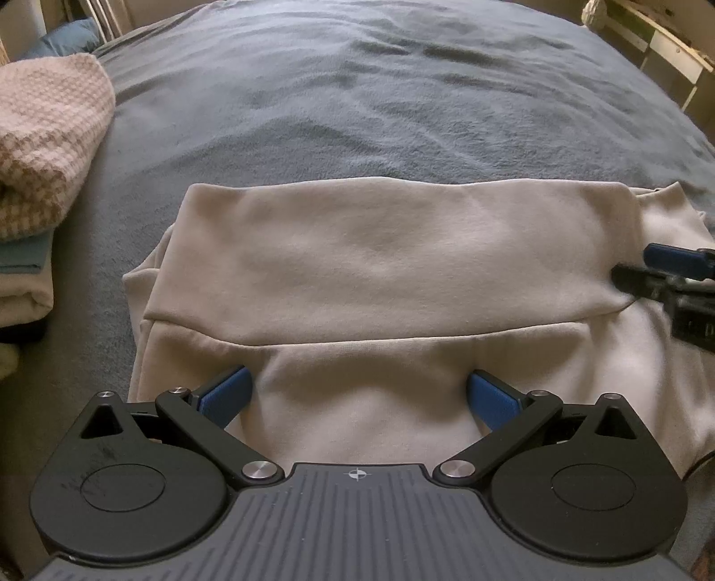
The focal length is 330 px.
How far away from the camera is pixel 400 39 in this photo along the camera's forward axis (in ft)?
1.139

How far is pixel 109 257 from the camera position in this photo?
19.3 cm

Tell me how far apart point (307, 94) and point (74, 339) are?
284mm

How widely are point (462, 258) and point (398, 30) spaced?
16.90 inches

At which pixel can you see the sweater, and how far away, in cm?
(380,267), 15.6 cm

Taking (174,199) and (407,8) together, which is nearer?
(174,199)

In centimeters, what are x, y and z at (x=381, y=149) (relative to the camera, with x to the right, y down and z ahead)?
(1.6, -10.7, 23.4)

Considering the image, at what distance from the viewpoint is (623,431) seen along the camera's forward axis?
0.065m

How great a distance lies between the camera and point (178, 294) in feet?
0.479

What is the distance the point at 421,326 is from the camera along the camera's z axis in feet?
0.467

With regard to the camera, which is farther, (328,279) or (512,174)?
(512,174)

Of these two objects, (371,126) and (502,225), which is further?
(371,126)

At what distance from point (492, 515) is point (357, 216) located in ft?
0.481

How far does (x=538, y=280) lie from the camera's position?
0.496 ft

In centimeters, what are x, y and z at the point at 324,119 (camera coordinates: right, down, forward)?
(-2.9, -14.4, 25.2)

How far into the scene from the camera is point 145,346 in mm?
134

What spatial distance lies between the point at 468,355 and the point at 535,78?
40.2 centimetres

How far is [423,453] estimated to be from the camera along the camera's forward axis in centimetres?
12.6
